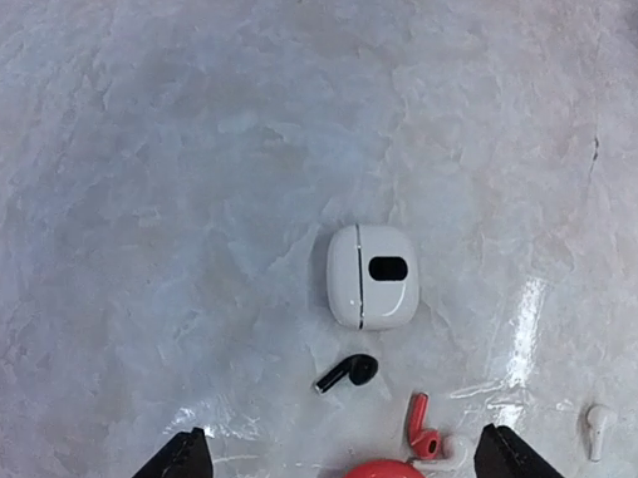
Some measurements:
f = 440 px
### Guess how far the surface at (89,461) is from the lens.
0.194 m

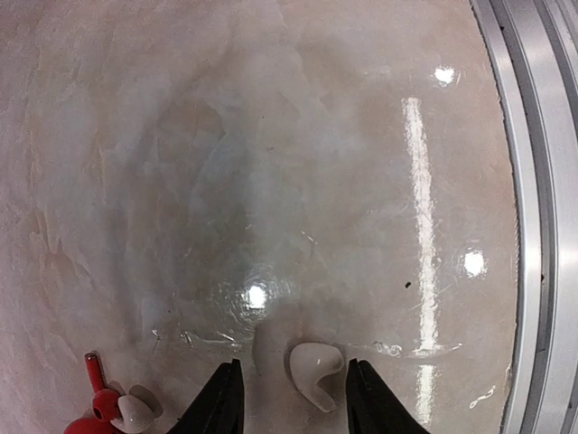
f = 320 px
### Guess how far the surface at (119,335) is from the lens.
0.121 m

